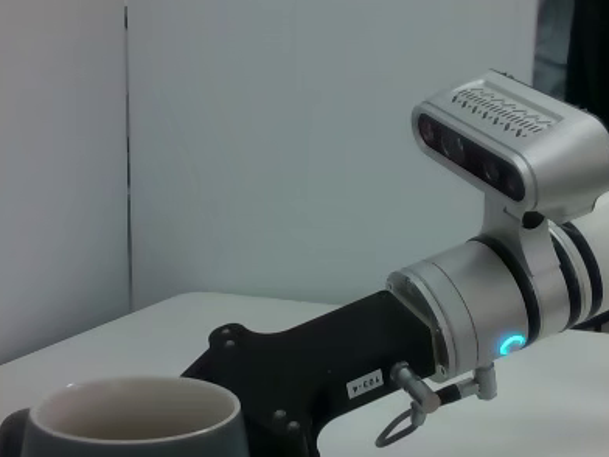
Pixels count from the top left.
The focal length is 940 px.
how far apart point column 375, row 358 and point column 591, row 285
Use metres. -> 0.101
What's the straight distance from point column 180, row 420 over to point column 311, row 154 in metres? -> 0.537
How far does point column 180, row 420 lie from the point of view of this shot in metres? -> 0.357
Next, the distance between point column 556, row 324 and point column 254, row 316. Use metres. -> 0.463
